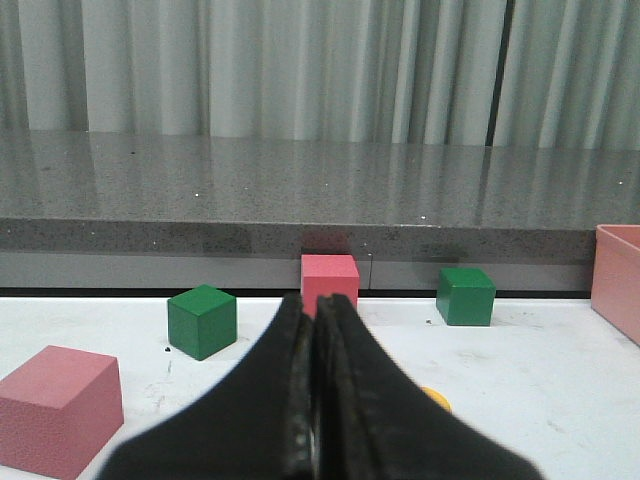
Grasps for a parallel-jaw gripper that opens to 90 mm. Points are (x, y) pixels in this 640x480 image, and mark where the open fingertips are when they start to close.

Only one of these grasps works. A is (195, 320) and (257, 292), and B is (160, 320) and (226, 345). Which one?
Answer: B

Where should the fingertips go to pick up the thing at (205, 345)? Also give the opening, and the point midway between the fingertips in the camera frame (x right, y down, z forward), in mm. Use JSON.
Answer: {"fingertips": [[175, 352], [256, 321]], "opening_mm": 87, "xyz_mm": [-98, 113, 470]}

